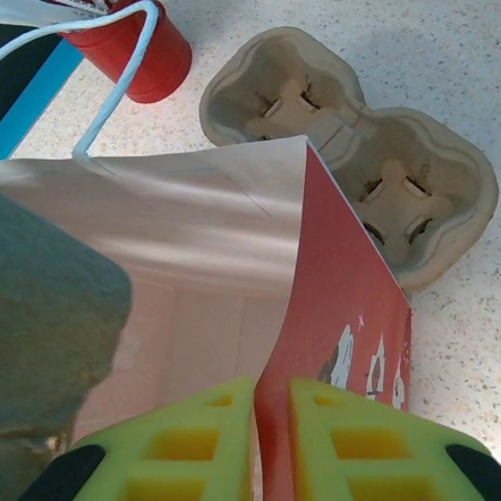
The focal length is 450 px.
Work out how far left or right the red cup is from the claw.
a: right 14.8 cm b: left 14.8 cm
b
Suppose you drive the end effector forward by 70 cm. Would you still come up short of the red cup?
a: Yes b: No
b
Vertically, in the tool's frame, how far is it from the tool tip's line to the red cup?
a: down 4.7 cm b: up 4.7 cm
b
